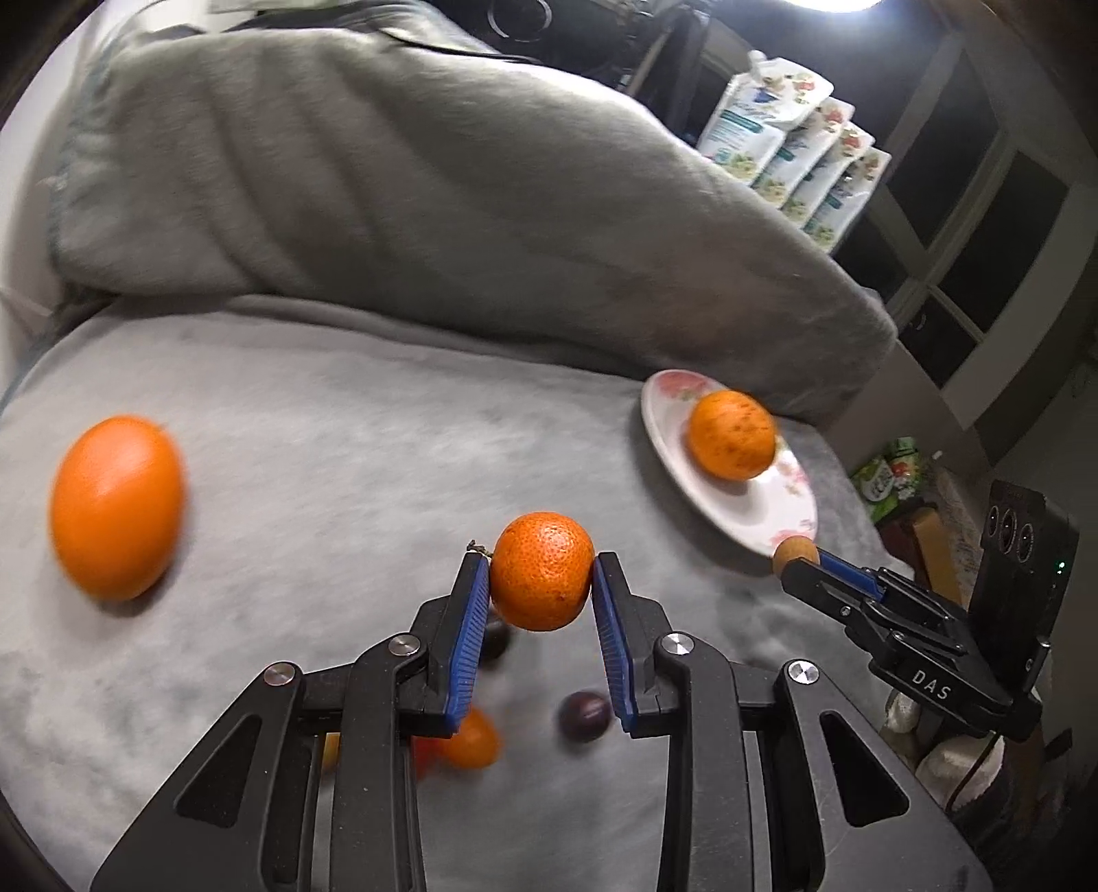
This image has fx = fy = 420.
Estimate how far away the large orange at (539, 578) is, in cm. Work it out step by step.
Real size ≈ 3.5 cm
Edge pixels: (531, 630), (550, 512)
Apparent size = √((550 − 531)² + (630 − 512)²) = 120 px
Distance = focal length × real size / apparent size = 420 × 3.5 / 120 = 12.2 cm
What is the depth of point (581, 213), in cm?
22.4
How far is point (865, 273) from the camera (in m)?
1.24
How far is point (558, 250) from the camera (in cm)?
24.3
